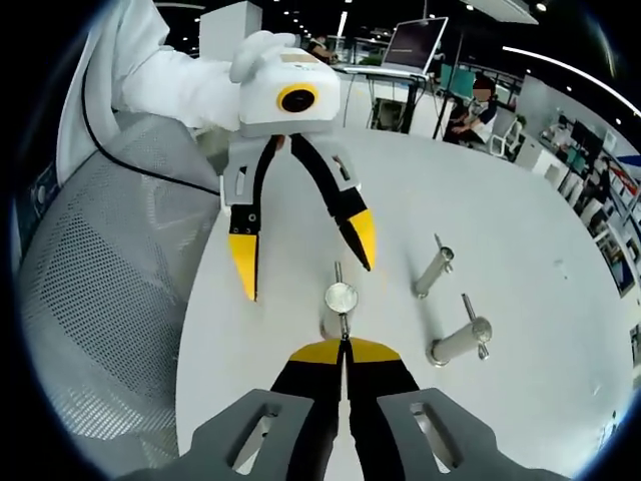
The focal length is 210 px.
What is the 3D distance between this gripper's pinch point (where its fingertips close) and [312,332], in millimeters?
47

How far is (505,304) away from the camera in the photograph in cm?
18.7

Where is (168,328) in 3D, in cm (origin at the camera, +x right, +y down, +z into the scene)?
(-18.7, 9.4, 17.6)

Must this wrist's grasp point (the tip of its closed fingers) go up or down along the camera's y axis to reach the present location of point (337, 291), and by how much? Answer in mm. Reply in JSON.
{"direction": "up", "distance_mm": 36}

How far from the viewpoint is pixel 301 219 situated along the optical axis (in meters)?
0.252

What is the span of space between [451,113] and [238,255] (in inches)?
92.37

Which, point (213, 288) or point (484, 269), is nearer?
point (213, 288)

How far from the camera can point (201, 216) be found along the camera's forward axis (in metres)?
0.250

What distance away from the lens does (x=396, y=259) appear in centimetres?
22.2

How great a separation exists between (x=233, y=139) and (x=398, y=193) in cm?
23.8

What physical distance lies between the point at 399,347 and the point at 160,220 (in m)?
0.288

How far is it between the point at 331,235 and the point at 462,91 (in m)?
1.787

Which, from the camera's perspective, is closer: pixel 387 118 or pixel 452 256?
pixel 452 256

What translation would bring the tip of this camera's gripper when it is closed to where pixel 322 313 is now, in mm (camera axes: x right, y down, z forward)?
(-13, -3, 53)

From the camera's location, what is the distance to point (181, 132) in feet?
0.676

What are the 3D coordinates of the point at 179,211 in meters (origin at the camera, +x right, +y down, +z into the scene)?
(-0.195, -0.043, 0.218)

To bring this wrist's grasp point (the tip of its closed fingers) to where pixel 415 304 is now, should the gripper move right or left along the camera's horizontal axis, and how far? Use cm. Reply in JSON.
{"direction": "right", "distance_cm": 7.5}

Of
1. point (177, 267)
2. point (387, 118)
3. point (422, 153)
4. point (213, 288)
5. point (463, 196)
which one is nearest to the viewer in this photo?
point (213, 288)

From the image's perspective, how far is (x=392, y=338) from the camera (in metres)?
0.166

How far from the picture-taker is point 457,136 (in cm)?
167.7

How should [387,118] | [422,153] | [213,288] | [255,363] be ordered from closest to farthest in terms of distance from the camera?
1. [255,363]
2. [213,288]
3. [422,153]
4. [387,118]

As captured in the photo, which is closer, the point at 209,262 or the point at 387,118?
the point at 209,262

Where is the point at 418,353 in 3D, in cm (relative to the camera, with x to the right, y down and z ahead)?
(7.3, 9.3, 15.7)

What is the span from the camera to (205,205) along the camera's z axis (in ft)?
0.839

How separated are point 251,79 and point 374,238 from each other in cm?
15.4

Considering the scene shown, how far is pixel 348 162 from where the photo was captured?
174mm

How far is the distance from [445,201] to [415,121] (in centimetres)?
184.0
